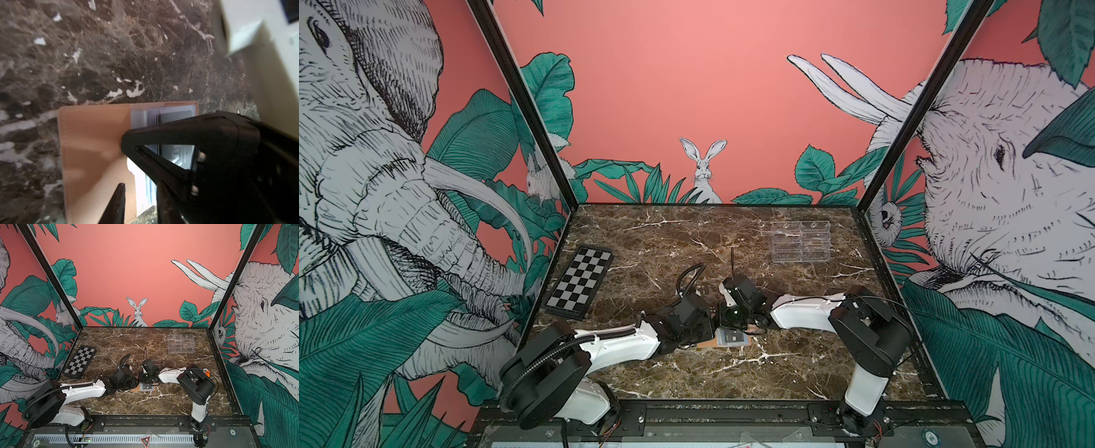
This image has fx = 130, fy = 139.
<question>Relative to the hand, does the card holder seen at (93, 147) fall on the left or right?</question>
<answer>left</answer>
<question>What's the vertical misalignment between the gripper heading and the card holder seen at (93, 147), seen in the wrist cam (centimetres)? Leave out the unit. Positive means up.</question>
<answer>1.6</answer>
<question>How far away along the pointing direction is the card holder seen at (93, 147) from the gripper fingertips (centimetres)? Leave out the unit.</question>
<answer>2.5</answer>
